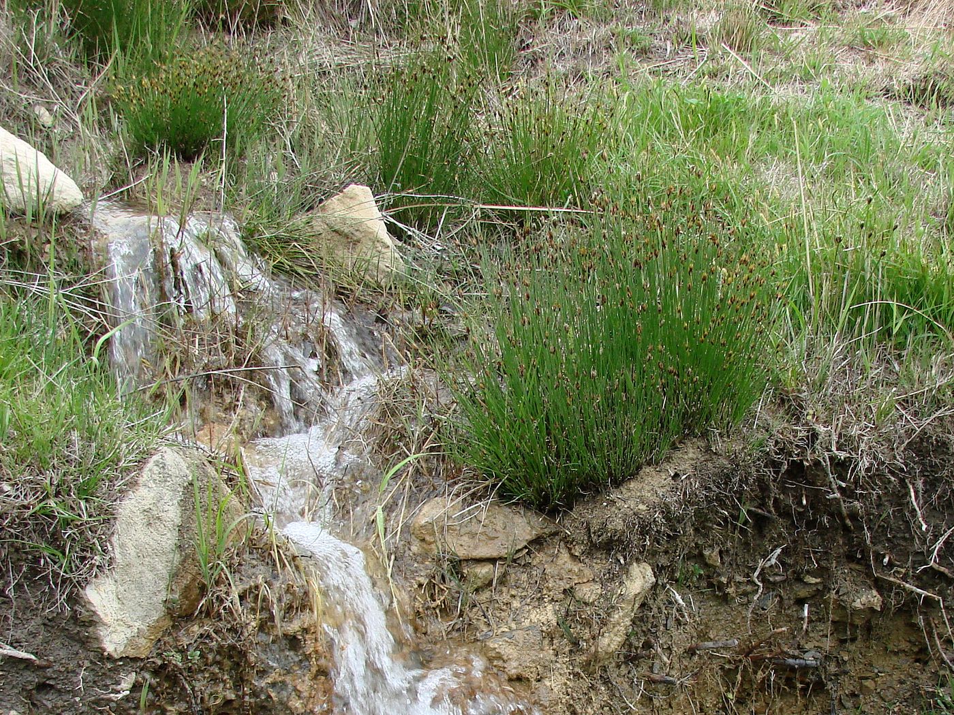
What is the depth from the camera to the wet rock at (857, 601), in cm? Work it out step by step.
Opposite edges: (832, 604), (883, 603)
True size parallel to the image plane ≈ 19.3 cm
Size in pixels = √((883 - 832)² + (604 - 603)²) = 51 px
Focal length ≈ 810 px
Distance from the camera = focal length × true size / size in pixels = 810 × 19.3 / 51 = 306.5 cm
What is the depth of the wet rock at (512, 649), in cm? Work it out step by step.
Opposite edges: (482, 651), (551, 651)
True size parallel to the image plane ≈ 22.1 cm
Size in pixels = 551 - 482 = 69 px
Distance from the camera = focal length × true size / size in pixels = 810 × 22.1 / 69 = 259.4 cm
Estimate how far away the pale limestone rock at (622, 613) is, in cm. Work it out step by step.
Opposite edges: (648, 563), (596, 662)
True size parallel to the image plane ≈ 37.2 cm
Size in pixels = √((648 - 596)² + (662 - 563)²) = 112 px
Distance from the camera = focal length × true size / size in pixels = 810 × 37.2 / 112 = 269.0 cm
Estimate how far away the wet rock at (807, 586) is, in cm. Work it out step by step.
Opposite edges: (792, 599), (818, 577)
True size parallel to the image plane ≈ 13.0 cm
Size in pixels = √((818 - 792)² + (599 - 577)²) = 34 px
Distance from the camera = focal length × true size / size in pixels = 810 × 13.0 / 34 = 309.7 cm
